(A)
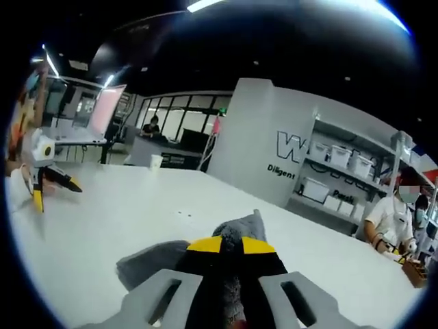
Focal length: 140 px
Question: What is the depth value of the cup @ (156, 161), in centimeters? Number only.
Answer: 74.4

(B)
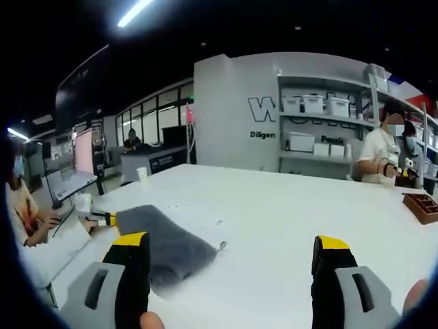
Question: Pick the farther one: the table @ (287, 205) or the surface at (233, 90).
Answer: surface at (233, 90)

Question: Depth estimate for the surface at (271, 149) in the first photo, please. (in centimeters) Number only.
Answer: 261.2

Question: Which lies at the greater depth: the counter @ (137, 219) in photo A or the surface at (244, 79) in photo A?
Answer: surface at (244, 79) in photo A

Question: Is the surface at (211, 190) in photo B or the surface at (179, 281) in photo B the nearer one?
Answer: surface at (179, 281) in photo B

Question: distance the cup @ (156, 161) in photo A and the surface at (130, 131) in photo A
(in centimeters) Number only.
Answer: 572.6

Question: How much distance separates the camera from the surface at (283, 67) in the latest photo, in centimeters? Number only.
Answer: 199.8

